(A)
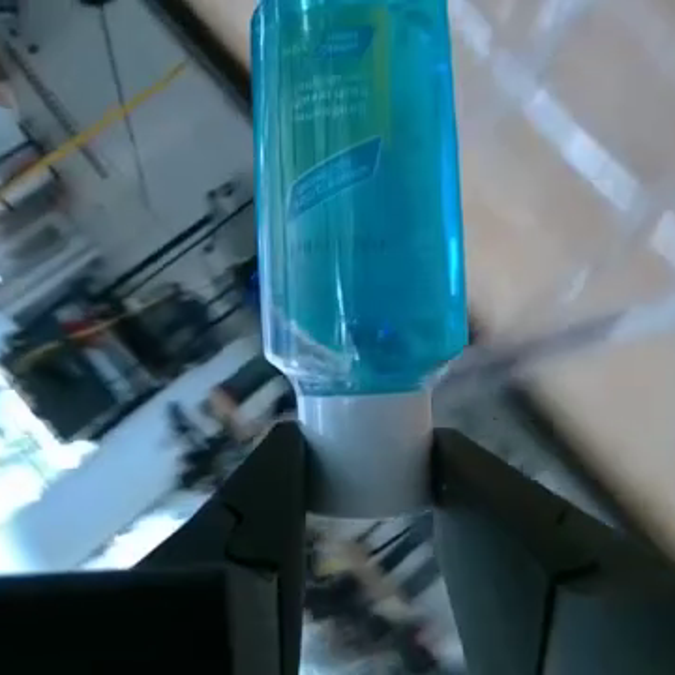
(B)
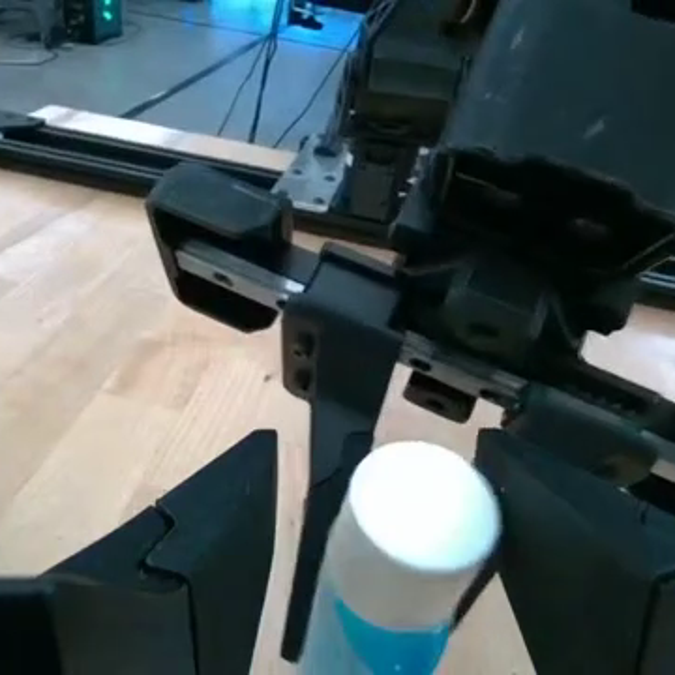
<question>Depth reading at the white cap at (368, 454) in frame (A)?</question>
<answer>90 millimetres</answer>
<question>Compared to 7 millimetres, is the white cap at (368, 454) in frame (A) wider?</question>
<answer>yep</answer>
